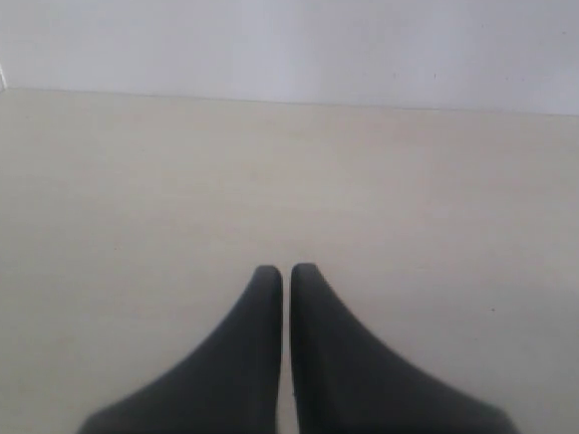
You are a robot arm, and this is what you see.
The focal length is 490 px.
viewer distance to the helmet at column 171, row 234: not found
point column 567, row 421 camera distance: 25.2 centimeters
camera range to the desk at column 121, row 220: 37.4 centimeters
